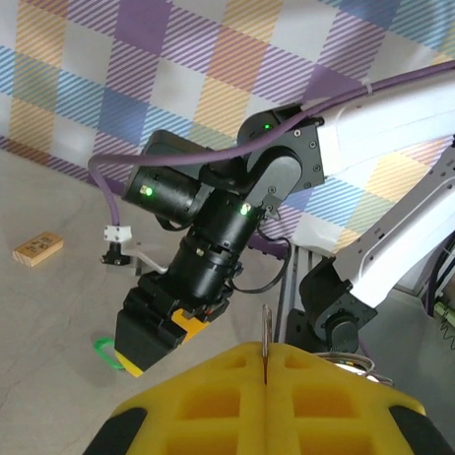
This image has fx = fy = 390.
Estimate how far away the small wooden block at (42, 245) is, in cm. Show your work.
Actual size ~ 6.2 cm
Endpoints: (18, 261), (59, 236)
Apparent size = sqrt((59 - 18)**2 + (261 - 236)**2) = 48 px
Depth = focal length * actual size / apparent size = 390 * 6.2 / 48 = 50.4 cm
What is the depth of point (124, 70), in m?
0.706
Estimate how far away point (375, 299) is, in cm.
43.5
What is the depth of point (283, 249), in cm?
80.9
